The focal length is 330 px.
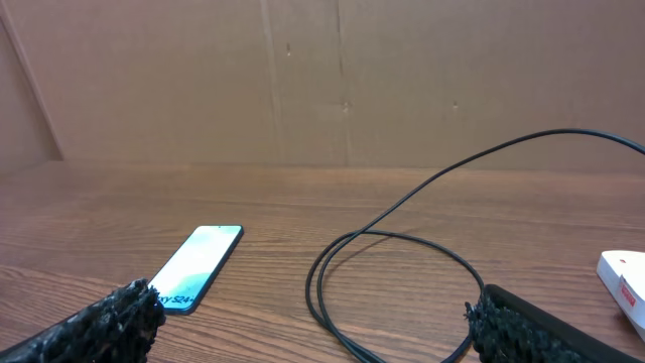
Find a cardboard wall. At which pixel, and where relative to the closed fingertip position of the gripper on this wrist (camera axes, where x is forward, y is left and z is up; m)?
(333, 82), offset (0.505, -0.025, 0.213)

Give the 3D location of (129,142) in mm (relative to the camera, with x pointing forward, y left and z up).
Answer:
(814, 476, 93)

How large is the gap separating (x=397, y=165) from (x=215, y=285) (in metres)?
0.396

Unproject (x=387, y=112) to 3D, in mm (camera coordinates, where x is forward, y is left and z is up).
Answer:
(592, -122, 122)

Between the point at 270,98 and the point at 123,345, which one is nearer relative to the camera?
the point at 123,345

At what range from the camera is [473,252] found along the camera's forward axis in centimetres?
38.2

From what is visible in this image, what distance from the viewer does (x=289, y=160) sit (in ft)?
2.275

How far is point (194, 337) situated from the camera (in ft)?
1.039

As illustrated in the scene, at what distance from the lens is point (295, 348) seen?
0.964 ft

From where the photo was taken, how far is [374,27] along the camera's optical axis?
54.3 centimetres

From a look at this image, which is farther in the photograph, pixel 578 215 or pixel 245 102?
pixel 245 102

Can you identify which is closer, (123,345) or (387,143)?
(123,345)

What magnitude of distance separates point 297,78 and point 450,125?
29.1cm

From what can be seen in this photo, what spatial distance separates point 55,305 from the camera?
38.0cm

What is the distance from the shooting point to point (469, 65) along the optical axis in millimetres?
522

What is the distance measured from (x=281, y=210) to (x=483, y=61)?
0.397m

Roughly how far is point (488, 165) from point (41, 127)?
1115 millimetres

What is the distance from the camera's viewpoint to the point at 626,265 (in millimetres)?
300
